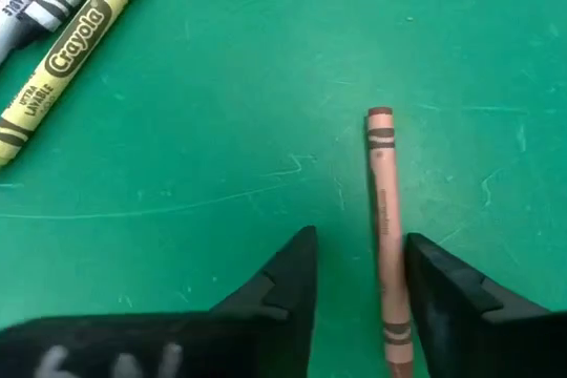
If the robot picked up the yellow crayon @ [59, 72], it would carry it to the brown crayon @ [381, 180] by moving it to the right in the frame.
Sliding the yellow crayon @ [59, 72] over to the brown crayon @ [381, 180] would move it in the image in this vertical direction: down.
